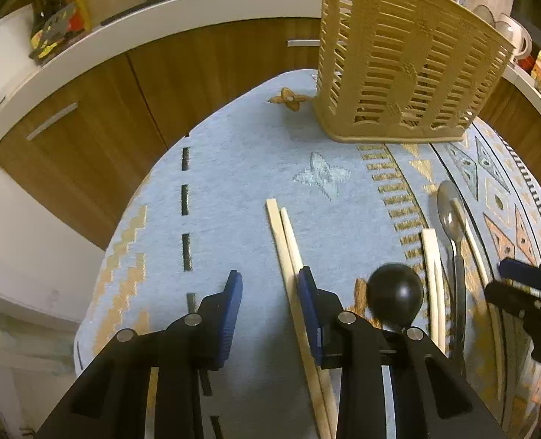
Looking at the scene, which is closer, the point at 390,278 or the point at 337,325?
the point at 337,325

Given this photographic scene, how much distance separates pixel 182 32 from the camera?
0.684 feet

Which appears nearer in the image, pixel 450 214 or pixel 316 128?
pixel 450 214

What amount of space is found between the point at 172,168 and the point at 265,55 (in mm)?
236

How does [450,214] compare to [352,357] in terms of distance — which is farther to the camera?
[450,214]

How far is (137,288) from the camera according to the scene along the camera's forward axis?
0.133 meters

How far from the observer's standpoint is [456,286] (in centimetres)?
11.8

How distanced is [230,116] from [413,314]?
0.723ft

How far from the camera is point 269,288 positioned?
0.132m

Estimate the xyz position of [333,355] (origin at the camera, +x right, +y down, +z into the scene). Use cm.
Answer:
(2.1, 4.5, 6.5)

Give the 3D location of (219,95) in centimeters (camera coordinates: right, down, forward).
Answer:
(-8.2, -19.9, 32.4)

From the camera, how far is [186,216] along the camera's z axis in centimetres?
15.5

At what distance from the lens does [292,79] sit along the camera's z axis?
0.760 ft

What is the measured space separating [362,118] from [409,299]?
0.139 meters

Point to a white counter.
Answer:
[160, 19]

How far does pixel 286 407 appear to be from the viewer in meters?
0.099

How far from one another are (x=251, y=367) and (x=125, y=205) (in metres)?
0.516

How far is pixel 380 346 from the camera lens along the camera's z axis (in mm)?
64
